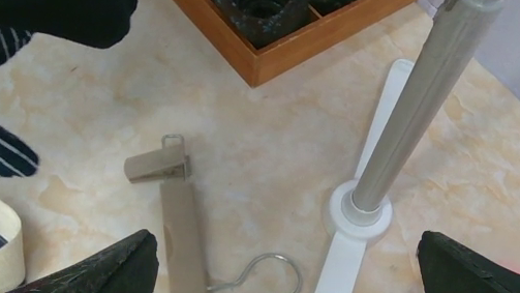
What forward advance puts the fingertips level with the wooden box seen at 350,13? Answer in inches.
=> 14.1in
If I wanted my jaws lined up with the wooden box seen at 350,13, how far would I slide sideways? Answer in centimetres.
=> Right by 5.6cm
